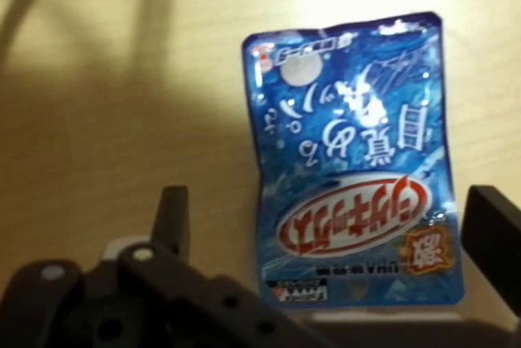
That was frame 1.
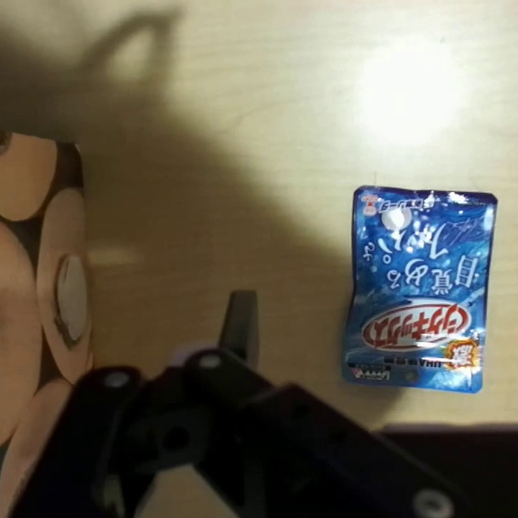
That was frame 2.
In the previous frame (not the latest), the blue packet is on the right.
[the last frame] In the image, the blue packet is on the right.
